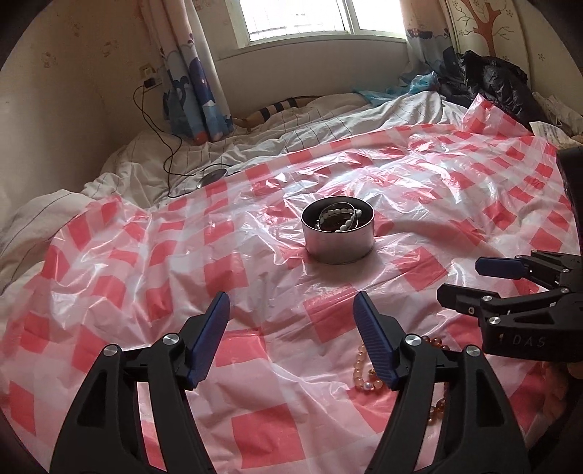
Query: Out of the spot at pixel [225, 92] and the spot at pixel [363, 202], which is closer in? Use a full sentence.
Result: Of the spot at pixel [225, 92] and the spot at pixel [363, 202], the lower depth value goes to the spot at pixel [363, 202].
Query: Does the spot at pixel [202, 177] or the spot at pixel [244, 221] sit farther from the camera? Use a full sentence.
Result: Comparing the spot at pixel [202, 177] with the spot at pixel [244, 221], the object at greater depth is the spot at pixel [202, 177].
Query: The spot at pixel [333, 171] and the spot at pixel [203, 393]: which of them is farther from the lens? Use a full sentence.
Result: Of the spot at pixel [333, 171] and the spot at pixel [203, 393], the more distant from the viewpoint is the spot at pixel [333, 171].
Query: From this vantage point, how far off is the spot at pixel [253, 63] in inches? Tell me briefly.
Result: The depth of the spot at pixel [253, 63] is 33.1 in.
